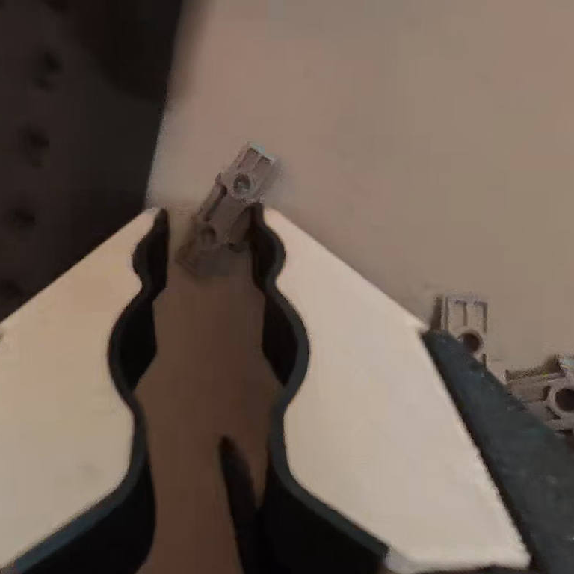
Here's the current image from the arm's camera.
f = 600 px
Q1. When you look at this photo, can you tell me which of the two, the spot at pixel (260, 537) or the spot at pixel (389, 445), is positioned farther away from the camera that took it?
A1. The spot at pixel (260, 537)

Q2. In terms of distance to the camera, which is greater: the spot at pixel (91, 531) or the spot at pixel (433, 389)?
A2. The spot at pixel (433, 389)

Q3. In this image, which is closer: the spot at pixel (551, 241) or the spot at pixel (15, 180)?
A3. The spot at pixel (551, 241)

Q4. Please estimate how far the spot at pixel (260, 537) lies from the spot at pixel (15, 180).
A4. About 12.0 cm

